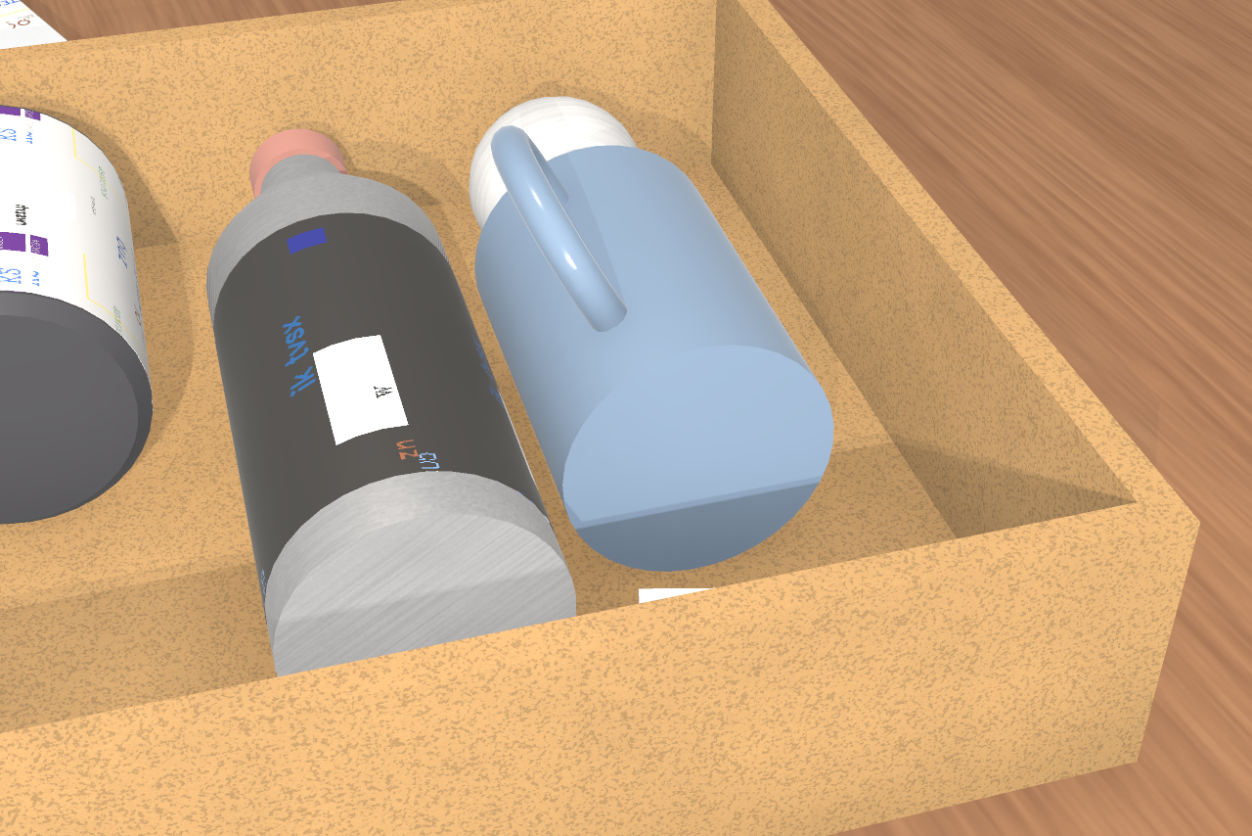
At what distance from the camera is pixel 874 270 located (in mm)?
496

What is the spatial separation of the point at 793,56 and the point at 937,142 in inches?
5.03

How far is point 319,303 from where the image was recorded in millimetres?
440

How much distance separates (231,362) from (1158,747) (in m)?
0.25

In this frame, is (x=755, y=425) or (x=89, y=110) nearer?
(x=755, y=425)

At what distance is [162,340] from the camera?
54.6 centimetres

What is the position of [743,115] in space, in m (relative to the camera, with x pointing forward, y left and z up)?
(0.586, -0.039, 0.101)

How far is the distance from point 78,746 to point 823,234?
0.948 ft

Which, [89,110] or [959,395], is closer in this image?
[959,395]

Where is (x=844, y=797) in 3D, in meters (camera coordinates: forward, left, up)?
(0.391, -0.049, -0.084)

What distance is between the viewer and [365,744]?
13.31 inches

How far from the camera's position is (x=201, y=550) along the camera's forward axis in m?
0.47

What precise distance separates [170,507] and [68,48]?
0.16 meters

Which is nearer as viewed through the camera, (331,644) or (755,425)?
(331,644)

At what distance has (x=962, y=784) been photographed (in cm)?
40.1

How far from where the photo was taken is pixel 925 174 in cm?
63.2

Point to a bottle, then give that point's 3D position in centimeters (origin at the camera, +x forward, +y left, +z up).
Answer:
(369, 424), at (40.1, 5.8, -0.1)

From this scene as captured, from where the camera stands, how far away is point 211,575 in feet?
1.51
